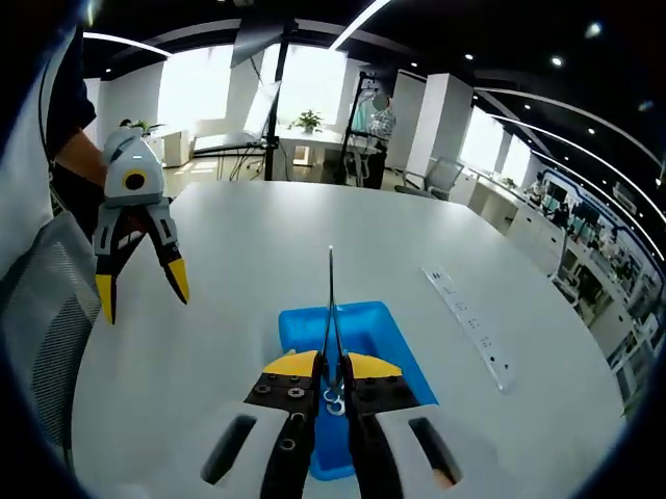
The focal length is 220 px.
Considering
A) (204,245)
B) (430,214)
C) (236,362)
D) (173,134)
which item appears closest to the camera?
(236,362)

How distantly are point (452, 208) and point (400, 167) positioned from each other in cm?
388.4

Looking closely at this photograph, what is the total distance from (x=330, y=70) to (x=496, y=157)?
432.0 cm

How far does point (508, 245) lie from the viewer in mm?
646

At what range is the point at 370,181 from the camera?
2.46 m

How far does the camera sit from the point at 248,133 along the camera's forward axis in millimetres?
803

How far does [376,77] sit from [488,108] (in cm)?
422.1

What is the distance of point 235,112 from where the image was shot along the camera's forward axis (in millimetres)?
3248

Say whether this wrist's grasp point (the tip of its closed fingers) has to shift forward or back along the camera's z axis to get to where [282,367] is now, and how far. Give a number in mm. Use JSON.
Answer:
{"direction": "back", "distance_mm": 39}

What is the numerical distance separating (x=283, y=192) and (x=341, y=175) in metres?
1.81

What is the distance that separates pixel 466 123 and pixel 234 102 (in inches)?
176.47

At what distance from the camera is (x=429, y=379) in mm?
219

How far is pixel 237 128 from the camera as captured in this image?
11.264 ft

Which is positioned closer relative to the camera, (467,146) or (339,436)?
(339,436)

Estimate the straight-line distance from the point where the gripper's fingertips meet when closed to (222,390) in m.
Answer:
0.15

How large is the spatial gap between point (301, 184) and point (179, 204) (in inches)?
15.38

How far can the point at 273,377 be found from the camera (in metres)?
0.08

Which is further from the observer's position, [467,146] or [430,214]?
[467,146]

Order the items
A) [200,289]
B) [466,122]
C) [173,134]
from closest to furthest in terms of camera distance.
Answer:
[200,289] < [173,134] < [466,122]

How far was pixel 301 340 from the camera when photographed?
237 mm

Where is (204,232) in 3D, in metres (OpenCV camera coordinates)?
(-0.261, -0.044, 0.385)

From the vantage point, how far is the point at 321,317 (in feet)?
0.75

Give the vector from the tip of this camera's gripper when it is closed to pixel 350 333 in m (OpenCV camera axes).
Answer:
(0.015, 0.035, 0.131)

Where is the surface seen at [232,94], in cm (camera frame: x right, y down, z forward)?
(-192.1, -303.0, 300.0)

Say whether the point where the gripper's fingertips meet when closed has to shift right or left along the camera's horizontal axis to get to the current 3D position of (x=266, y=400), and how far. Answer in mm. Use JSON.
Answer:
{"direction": "left", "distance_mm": 27}

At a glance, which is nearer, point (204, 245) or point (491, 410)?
point (491, 410)

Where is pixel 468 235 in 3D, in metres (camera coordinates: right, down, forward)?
(0.437, -0.062, 0.619)
